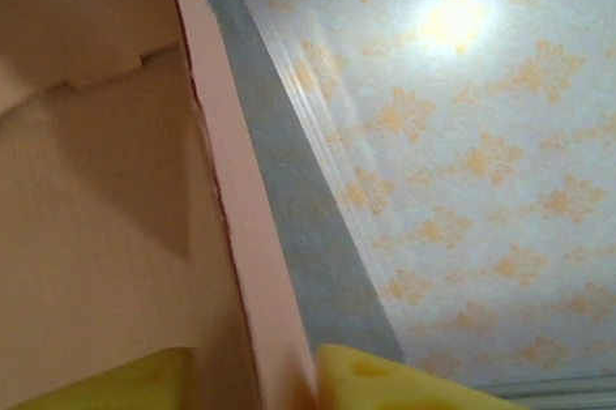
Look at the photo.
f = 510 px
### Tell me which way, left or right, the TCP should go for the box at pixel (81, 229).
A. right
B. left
B

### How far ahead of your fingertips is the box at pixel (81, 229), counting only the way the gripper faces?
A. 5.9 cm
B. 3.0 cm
A

